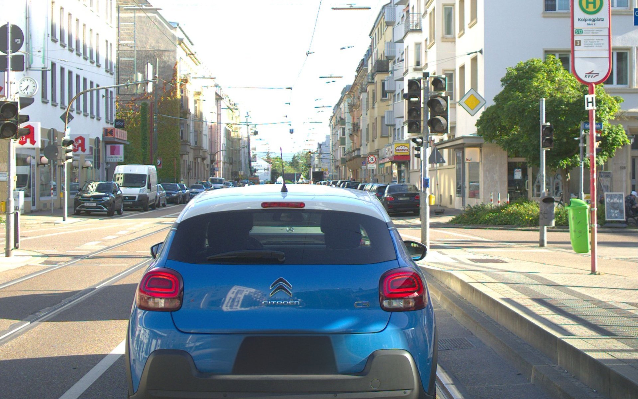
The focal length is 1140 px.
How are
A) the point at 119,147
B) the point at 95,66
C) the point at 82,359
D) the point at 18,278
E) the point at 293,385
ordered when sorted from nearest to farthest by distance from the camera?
the point at 293,385 < the point at 82,359 < the point at 18,278 < the point at 95,66 < the point at 119,147

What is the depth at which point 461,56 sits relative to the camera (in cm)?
5661

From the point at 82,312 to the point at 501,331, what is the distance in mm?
5153

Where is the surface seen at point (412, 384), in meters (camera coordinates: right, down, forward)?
(0.48, 0.94, 5.73)

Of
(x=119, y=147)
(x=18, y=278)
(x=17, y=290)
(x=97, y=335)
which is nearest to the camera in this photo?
(x=97, y=335)

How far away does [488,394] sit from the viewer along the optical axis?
8218 mm

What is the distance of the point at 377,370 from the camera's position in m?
5.75

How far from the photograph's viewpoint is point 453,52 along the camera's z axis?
186 ft

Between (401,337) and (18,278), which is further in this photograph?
(18,278)

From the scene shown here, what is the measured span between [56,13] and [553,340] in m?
45.0

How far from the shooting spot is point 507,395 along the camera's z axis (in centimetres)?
821

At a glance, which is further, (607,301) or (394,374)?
(607,301)

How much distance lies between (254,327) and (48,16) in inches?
1865

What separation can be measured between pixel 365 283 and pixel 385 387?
54 centimetres

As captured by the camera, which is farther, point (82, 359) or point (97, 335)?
point (97, 335)

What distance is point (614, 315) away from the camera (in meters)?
10.4

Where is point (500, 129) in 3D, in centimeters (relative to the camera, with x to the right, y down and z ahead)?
(665, -235, 4116)

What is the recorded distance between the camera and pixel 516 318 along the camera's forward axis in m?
10.5

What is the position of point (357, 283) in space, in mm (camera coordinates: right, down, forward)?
(209, 456, 5938)

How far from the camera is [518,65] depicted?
158ft

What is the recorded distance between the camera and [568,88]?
38.7 meters

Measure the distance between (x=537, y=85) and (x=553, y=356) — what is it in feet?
102

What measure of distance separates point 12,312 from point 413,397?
8401mm
